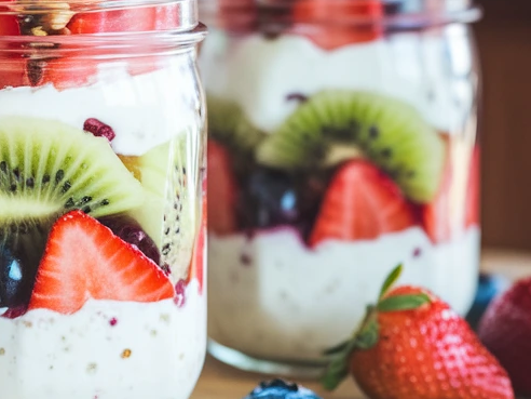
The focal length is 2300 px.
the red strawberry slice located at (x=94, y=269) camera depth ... 47 cm.
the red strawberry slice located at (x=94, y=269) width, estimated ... 3 cm.
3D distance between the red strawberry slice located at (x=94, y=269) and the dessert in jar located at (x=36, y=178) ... 2 cm.
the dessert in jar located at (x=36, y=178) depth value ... 47 cm.
